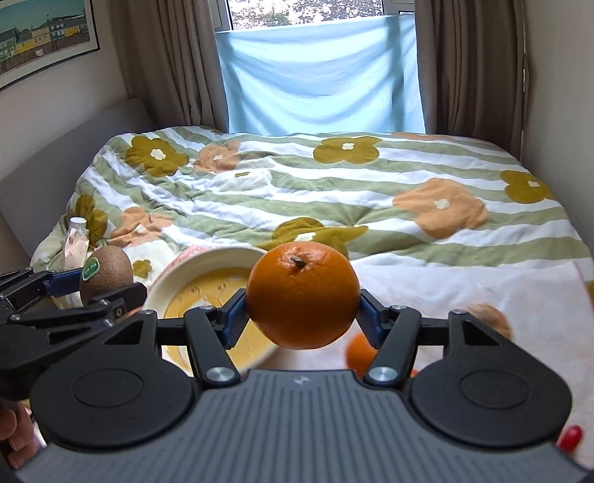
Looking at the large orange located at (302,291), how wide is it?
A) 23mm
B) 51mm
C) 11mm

B

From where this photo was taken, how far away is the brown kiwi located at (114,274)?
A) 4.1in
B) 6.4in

B

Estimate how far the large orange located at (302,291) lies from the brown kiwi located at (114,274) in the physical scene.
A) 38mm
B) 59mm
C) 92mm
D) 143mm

D

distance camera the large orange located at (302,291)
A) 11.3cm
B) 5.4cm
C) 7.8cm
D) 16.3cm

A

